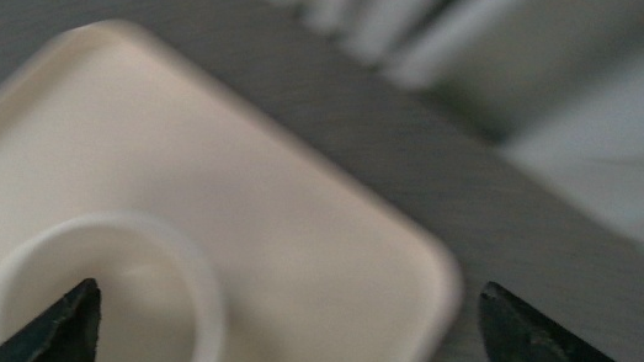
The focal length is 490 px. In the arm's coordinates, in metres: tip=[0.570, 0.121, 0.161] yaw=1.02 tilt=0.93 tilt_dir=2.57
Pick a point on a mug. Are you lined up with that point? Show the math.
Mug: pixel (164, 305)
Where the gripper would land, going straight down: (252, 360)
Offset right in the image ≈ -0.051 m
Offset up in the image ≈ 0.030 m
Image right, in the arm's axes = (cos(yaw), sin(yaw)) = (cos(1.02), sin(1.02)) = (0.523, 0.852)
Image up, in the arm's axes = (-sin(yaw), cos(yaw)) = (-0.852, 0.523)
Move = offset right * image right + offset up * image up = -0.051 * (0.523, 0.852) + 0.030 * (-0.852, 0.523) = (-0.052, -0.028) m
Target = tip + move = (0.570, 0.121) + (-0.052, -0.028) = (0.518, 0.093) m
Length of the move = sqrt((-0.052)^2 + (-0.028)^2) = 0.059 m
Lined up (within 0.02 m)? 0.059 >= 0.02, so no
